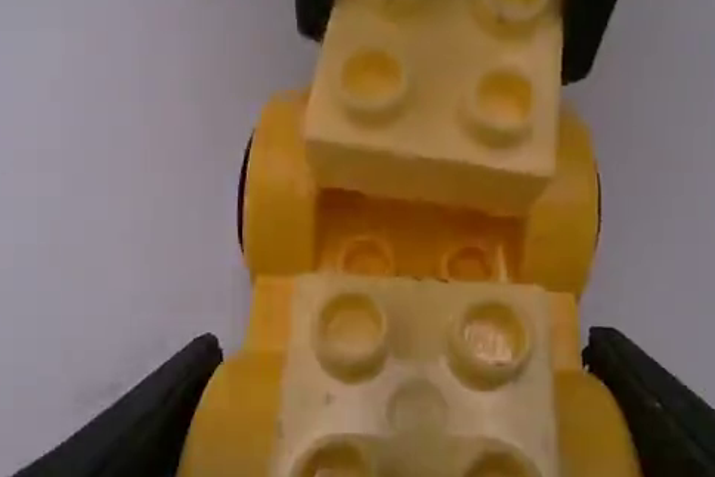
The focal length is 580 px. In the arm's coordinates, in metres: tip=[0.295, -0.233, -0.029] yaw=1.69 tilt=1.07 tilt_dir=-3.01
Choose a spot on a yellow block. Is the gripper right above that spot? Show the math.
Yellow block: at (436, 16)
Spot straight below the gripper: (407, 364)
Error right in the picture ≈ 0.005 m
Error up in the picture ≈ 0.036 m
Picture right, in the arm's axes = (cos(yaw), sin(yaw)) = (cos(1.69), sin(1.69)) = (-0.119, 0.993)
Picture up, in the arm's axes = (-sin(yaw), cos(yaw)) = (-0.993, -0.119)
Move = error right × picture right + error up × picture up = 0.005 × (-0.119, 0.993) + 0.036 × (-0.993, -0.119) = (-0.036, 0.001) m
Target = tip + move = (0.295, -0.233) + (-0.036, 0.001) = (0.259, -0.232) m
Distance to move = √((-0.036)² + 0.001²) = 0.036 m
Lined up (within 0.02 m)? 0.036 ≥ 0.02, so no
